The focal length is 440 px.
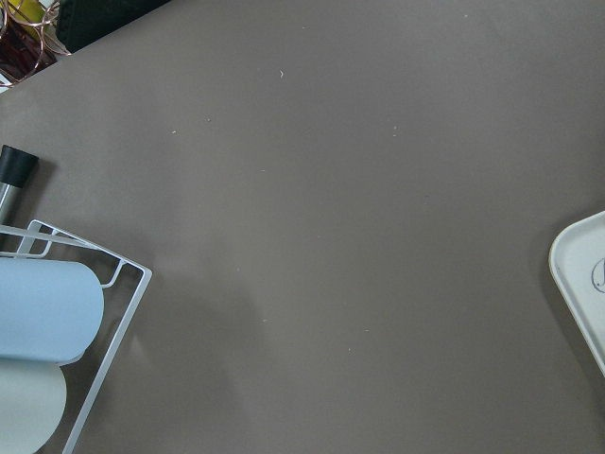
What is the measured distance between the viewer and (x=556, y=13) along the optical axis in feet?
1.311

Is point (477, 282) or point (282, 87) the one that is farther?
point (282, 87)

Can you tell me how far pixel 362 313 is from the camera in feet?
1.253

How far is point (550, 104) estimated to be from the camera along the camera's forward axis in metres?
0.388

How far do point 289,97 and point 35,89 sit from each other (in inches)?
10.73

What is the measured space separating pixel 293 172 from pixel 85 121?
22.3cm

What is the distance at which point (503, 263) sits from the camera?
373 millimetres

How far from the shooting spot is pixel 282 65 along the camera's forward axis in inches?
16.85

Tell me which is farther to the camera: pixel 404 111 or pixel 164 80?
pixel 164 80

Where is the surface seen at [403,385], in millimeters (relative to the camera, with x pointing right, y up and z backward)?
(84, -130, -368)

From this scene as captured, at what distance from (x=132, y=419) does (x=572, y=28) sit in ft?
1.740

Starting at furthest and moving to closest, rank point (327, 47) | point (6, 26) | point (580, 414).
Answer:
point (6, 26) → point (327, 47) → point (580, 414)

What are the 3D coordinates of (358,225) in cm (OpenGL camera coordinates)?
(5.0, 0.4, -39.4)

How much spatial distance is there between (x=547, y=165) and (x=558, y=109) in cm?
5.2

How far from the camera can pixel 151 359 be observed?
400 mm

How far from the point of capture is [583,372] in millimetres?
351

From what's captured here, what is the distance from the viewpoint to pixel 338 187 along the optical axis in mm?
402

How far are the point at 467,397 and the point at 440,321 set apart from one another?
64mm

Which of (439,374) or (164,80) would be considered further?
(164,80)

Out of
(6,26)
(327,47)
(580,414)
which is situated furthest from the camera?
(6,26)

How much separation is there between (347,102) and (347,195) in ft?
0.293

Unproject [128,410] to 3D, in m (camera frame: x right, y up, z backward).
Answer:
(-0.158, -0.164, -0.396)

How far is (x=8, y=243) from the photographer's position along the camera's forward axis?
0.435 m
